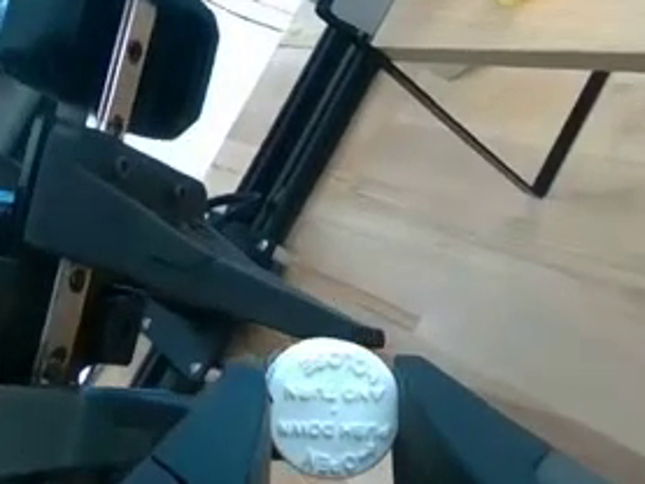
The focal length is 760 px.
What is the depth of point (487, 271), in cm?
43.5
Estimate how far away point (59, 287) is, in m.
0.174
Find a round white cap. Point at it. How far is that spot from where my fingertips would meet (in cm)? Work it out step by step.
Where the fingertips would meet: at (332, 388), depth ≈ 10.9 cm
Round white cap: at (329, 380), depth ≈ 9.7 cm
Forward = object depth - fingertip depth = 9.7 - 10.9 = -1.2 cm
Right of the fingertips ≈ -0.2 cm
Down from the fingertips ≈ -0.3 cm
Total distance = √(forward² + right² + down²) = √((-1.2)² + (-0.2)² + (-0.3)²) = 1.3 cm
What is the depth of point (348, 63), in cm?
61.6
